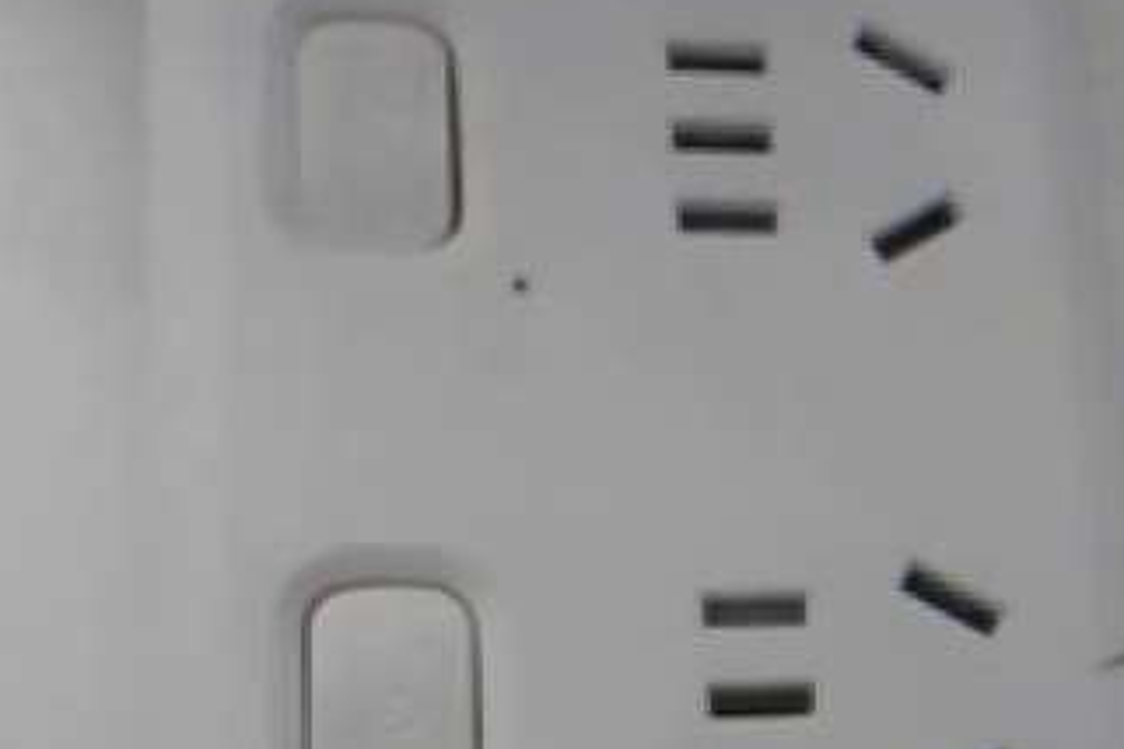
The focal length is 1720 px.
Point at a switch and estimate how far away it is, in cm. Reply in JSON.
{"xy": [390, 645], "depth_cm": 11.2}
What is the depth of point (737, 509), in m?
0.12
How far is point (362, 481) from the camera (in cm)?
11.4
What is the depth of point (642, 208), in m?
0.12
